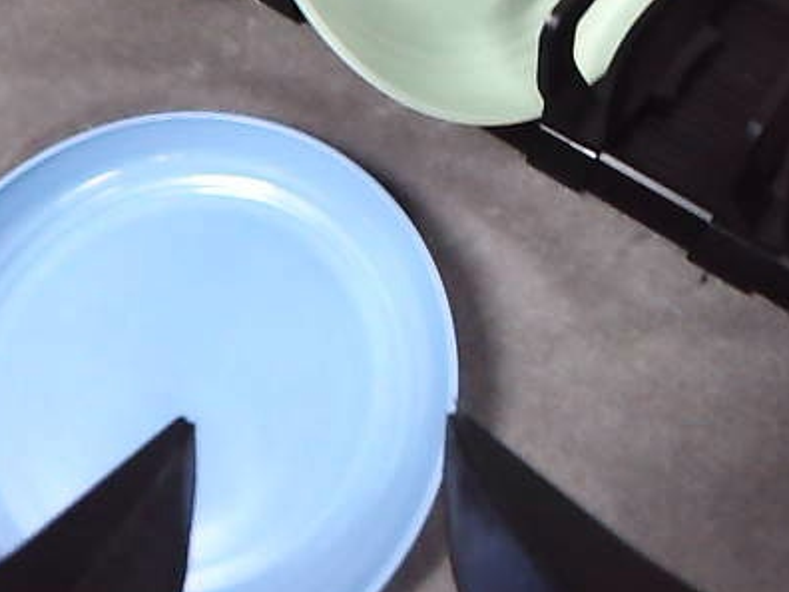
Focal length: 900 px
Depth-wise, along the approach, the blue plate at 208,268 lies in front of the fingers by 20.1 centimeters.
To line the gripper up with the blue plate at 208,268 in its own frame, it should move 4.0 centimeters left and 6.1 centimeters down.
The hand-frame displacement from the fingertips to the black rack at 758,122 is 12.0 centimeters right, 1.1 centimeters up and 13.6 centimeters forward.
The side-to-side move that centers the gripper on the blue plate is 4.0 centimeters left.
